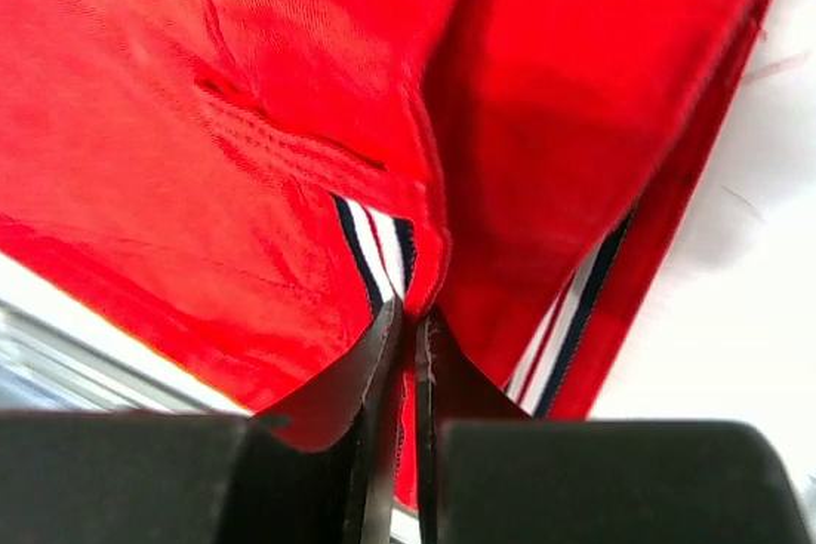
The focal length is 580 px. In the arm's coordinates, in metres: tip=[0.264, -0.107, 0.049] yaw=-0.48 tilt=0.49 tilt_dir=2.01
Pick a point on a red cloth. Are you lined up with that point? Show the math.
Red cloth: at (493, 65)
Where the gripper would land: (447, 267)
Gap right in the picture ≈ 0.008 m
Gap up in the picture ≈ 0.057 m
Picture right, in the arm's axes = (cos(yaw), sin(yaw)) = (cos(-0.48), sin(-0.48)) = (0.887, -0.462)
Picture up, in the arm's axes = (-sin(yaw), cos(yaw)) = (0.462, 0.887)
Move = gap right · picture right + gap up · picture up = 0.008 · (0.887, -0.462) + 0.057 · (0.462, 0.887) = (0.033, 0.047) m
Goal = tip + move = (0.264, -0.107) + (0.033, 0.047) = (0.297, -0.060) m
Distance to move = √(0.033² + 0.047²) = 0.057 m
Lined up (within 0.02 m)? 0.057 ≥ 0.02, so no
